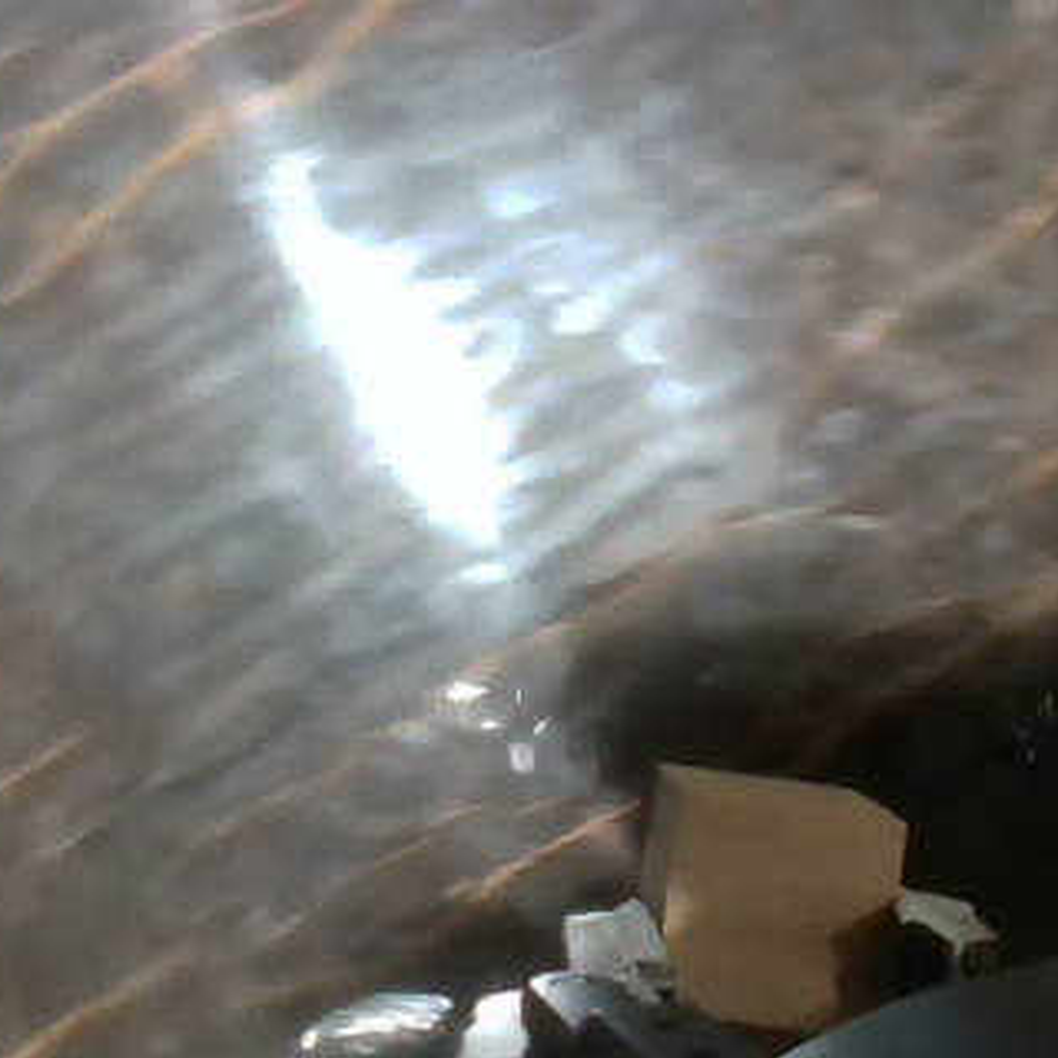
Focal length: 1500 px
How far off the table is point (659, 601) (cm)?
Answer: Approx. 0.0 centimetres.
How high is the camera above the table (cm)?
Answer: Approx. 25.4 centimetres.
